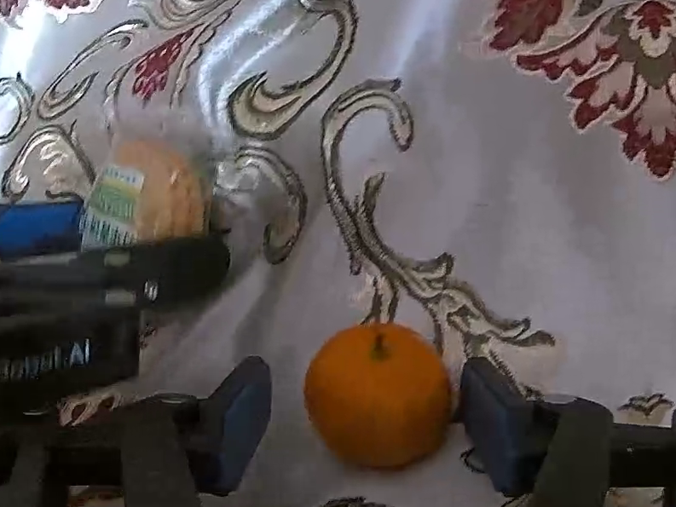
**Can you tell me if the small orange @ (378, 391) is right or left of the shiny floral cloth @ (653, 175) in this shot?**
left

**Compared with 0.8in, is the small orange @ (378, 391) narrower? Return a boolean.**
false

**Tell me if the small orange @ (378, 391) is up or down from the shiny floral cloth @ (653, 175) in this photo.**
down

